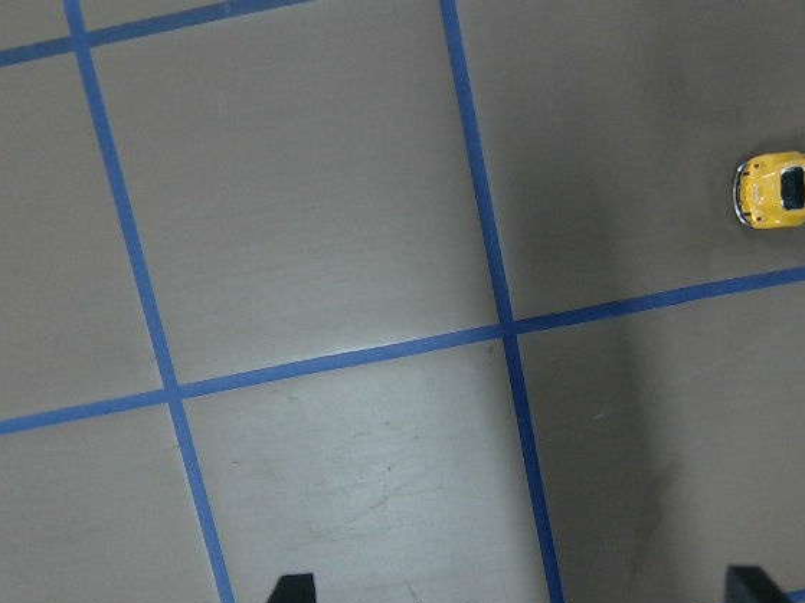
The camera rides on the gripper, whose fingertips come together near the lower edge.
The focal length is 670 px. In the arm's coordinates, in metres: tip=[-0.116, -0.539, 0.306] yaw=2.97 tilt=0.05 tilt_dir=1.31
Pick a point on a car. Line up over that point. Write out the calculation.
Car: pixel (791, 187)
Where the gripper would land: (482, 362)
Gap right in the image ~ 0.193 m
Gap up in the image ~ 0.117 m
Image right, in the arm's axes = (cos(yaw), sin(yaw)) = (cos(2.97), sin(2.97)) = (-0.985, 0.171)
Image up, in the arm's axes = (-sin(yaw), cos(yaw)) = (-0.171, -0.985)
Move = gap right * image right + gap up * image up = 0.193 * (-0.985, 0.171) + 0.117 * (-0.171, -0.985) = (-0.210, -0.082) m
New position = tip + move = (-0.116, -0.539) + (-0.210, -0.082) = (-0.326, -0.621) m
Length of the move = sqrt((-0.210)**2 + (-0.082)**2) = 0.225 m
Lined up before the move (within 0.02 m)? 0.225 >= 0.02, so no
